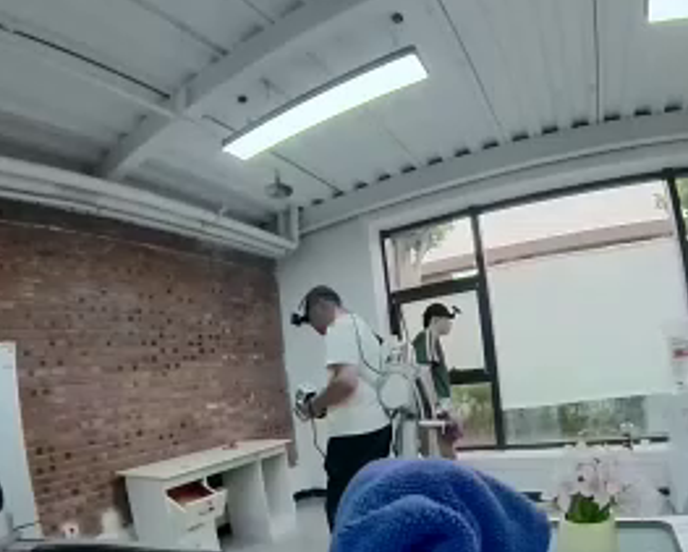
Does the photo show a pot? yep
